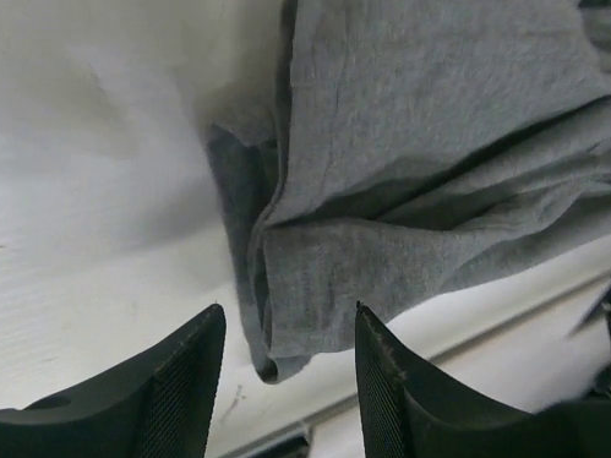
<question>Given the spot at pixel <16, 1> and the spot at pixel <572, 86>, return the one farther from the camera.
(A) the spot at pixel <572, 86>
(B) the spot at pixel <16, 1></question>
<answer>(A)</answer>
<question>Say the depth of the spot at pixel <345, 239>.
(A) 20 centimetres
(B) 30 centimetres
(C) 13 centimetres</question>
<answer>(A)</answer>
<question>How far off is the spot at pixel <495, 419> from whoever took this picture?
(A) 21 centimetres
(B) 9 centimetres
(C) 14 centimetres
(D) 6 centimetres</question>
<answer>(D)</answer>
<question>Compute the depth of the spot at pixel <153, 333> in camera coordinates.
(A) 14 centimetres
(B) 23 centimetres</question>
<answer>(B)</answer>
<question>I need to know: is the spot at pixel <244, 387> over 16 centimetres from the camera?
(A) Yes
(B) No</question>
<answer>(A)</answer>
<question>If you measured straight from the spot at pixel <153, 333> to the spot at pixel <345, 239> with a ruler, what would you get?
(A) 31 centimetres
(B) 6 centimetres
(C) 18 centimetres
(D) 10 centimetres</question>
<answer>(D)</answer>
